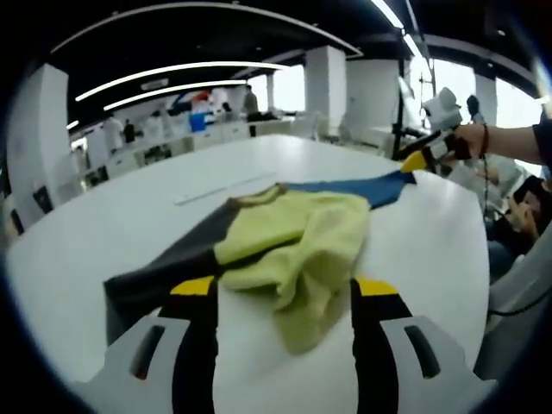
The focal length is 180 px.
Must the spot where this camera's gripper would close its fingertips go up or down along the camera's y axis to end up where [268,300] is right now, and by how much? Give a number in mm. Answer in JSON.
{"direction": "down", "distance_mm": 55}

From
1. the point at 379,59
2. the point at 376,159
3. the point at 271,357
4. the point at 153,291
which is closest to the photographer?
the point at 271,357

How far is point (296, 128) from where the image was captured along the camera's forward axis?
2482 millimetres

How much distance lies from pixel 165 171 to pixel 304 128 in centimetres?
225.1

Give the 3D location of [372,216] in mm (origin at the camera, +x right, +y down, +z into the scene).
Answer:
(163, 25, 307)

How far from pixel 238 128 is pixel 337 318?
8.279ft

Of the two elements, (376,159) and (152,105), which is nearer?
(376,159)

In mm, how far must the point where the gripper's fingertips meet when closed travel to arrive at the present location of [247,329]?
83

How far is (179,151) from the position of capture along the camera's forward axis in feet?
12.214

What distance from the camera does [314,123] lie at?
2.476 metres

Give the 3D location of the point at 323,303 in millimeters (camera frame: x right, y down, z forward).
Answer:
(37, 92, 147)

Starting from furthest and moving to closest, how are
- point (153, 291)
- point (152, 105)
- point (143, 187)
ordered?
point (152, 105) → point (143, 187) → point (153, 291)

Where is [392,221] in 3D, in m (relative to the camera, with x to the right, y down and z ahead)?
(0.201, 0.033, 0.292)

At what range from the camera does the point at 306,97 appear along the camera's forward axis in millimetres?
4218

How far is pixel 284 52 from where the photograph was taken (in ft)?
12.714

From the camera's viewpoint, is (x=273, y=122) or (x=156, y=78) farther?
(x=156, y=78)

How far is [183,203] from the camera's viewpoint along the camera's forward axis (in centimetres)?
37.6

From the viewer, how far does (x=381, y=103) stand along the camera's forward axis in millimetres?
3698

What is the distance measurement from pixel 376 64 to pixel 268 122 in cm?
370.1

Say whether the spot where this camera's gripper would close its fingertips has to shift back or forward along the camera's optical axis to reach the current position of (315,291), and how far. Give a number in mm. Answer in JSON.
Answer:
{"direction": "forward", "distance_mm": 22}

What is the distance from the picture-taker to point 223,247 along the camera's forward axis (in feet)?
0.671

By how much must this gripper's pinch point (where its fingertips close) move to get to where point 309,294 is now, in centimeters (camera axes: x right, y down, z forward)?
(2.5, 2.9, 1.9)

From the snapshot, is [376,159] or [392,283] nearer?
[392,283]

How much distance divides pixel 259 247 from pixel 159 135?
2.276 meters

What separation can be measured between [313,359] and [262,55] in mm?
5976

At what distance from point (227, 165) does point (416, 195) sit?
0.588m

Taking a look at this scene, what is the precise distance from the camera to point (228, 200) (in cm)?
36.1
